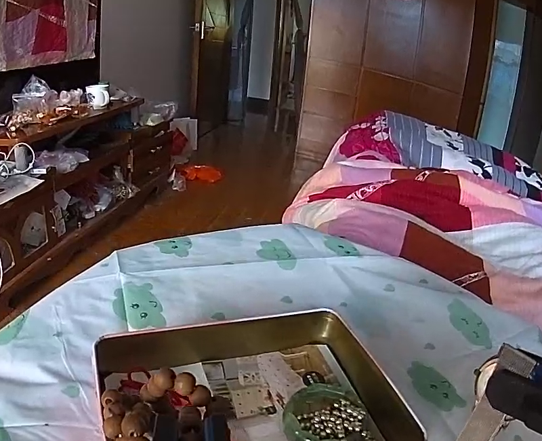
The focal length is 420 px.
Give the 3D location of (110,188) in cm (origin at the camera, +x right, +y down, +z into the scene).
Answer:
(-69.2, -16.1, 174.5)

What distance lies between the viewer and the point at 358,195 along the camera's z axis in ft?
3.266

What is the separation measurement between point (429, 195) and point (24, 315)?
87.0 centimetres

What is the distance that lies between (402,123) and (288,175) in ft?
3.860

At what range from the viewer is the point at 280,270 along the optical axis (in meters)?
0.455

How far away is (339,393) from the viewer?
0.949ft

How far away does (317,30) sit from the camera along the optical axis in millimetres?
2914

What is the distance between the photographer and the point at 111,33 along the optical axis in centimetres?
202.4

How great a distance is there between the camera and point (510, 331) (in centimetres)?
41.8

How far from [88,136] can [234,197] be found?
907 mm

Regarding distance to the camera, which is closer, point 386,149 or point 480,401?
point 480,401

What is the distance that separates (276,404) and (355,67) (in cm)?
301.3

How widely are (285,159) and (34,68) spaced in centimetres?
212.4

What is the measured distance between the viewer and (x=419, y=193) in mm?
944

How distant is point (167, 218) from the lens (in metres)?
1.953

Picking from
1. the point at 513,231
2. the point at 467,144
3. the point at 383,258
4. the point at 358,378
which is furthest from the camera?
the point at 467,144

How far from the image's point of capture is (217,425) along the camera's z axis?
101 mm

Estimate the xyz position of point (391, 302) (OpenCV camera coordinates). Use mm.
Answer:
(134, 84, 439)

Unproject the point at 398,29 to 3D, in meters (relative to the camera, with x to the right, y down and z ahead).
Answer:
(0.973, -1.423, 2.738)

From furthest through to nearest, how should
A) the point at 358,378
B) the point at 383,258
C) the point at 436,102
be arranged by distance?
the point at 436,102 > the point at 383,258 > the point at 358,378

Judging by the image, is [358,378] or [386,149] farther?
[386,149]

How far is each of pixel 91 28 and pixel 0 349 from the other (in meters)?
1.829

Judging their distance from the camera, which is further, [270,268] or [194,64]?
[194,64]
